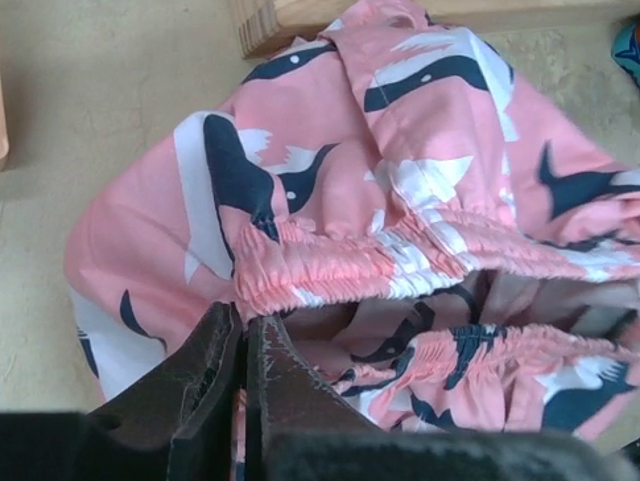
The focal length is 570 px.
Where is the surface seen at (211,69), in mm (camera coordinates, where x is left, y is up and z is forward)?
(63, 99, 321)

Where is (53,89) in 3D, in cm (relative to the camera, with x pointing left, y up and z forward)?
(13.7, 7.7, 27.7)

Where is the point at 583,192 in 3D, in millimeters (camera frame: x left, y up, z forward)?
(-95, 18, 212)

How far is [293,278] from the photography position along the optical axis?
135 millimetres

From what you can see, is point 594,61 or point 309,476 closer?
point 309,476

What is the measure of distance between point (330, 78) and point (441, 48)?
0.150 feet

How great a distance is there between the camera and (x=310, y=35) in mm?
308

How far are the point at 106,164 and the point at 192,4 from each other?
106mm

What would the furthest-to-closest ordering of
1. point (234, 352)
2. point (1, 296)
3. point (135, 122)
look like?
point (135, 122)
point (1, 296)
point (234, 352)

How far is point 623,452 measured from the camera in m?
0.459

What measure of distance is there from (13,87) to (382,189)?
0.672ft

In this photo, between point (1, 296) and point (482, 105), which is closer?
point (482, 105)

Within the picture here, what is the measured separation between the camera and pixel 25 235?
269 millimetres

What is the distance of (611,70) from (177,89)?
399 millimetres

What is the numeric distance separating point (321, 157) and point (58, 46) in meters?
0.183

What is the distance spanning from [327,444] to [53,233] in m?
0.278

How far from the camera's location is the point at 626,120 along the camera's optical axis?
52.1 centimetres

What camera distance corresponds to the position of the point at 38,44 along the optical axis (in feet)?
0.897

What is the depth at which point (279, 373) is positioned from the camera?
0.308 feet

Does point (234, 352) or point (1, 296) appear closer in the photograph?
point (234, 352)

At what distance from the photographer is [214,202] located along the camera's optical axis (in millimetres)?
154

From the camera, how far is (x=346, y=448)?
0.033 meters

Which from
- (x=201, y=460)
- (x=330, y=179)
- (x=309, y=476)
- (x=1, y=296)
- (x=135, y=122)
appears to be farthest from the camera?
(x=135, y=122)
